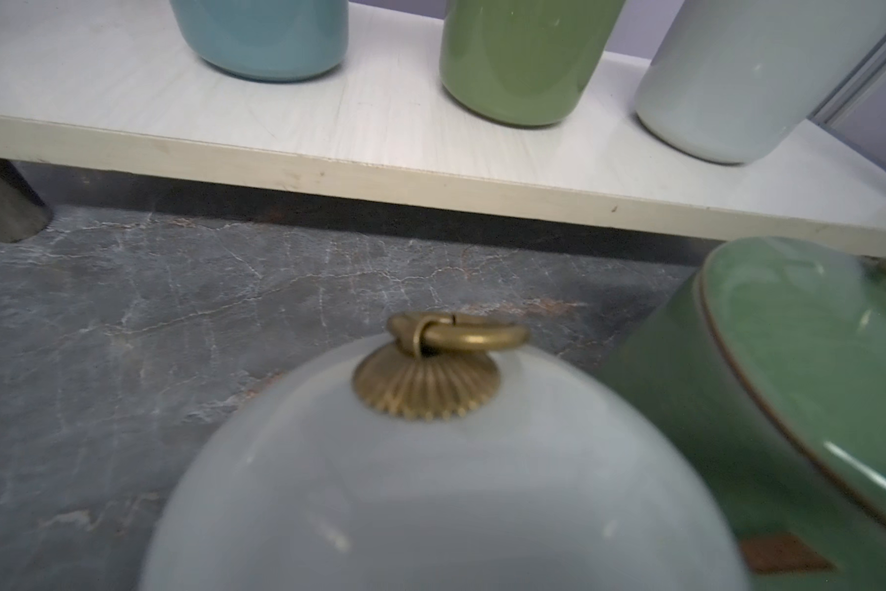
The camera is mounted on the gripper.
Prompt: Suppose the blue canister at (267, 40) and the green floor jar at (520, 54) swapped spots. In the image, which side of the blue canister at (267, 40) would the green floor jar then be on: right or left?
Response: left

Prompt: Which thirds line could the white canister at (749, 62) reach without crossing the centre of the frame: right or left?
Response: right

Prompt: Leave the rightmost of the two items and take the other. Which one gets taken, the green floor jar or the blue canister at (267, 40)?
Response: the blue canister

